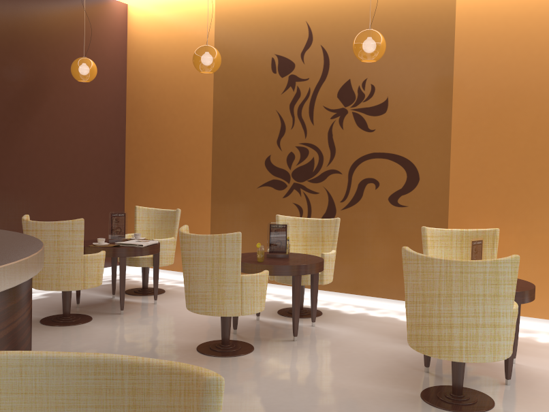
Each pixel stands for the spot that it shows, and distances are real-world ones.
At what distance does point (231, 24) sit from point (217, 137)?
144 centimetres

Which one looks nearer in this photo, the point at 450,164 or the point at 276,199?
the point at 450,164

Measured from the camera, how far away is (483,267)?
3583mm

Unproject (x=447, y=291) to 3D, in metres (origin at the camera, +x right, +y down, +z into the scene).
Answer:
(1.05, 0.52, 3.66)

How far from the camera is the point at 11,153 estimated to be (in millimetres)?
6986

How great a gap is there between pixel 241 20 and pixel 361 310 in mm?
3871

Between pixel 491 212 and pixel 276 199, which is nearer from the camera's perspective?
pixel 491 212

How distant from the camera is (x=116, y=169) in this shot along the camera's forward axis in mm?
8513

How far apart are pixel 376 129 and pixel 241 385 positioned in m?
3.56

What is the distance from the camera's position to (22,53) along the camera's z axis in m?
7.05

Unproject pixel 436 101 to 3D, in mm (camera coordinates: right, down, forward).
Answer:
(1726, -1112, 6385)

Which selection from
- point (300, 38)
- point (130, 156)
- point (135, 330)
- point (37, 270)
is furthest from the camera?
point (130, 156)

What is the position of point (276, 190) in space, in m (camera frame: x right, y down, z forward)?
(0.02, -0.19, 7.42)

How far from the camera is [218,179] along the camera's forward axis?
309 inches

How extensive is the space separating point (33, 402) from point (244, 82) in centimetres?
636

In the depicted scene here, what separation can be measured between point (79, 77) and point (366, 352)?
4567 millimetres

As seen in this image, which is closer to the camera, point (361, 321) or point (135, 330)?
point (135, 330)

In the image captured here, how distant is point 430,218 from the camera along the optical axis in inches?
254

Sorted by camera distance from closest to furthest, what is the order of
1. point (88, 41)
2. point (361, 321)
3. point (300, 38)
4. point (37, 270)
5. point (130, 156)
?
point (37, 270) → point (361, 321) → point (300, 38) → point (88, 41) → point (130, 156)

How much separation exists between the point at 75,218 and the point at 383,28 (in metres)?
4.54

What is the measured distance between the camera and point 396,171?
6639mm

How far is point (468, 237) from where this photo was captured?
5.71m

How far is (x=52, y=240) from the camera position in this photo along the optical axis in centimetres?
549
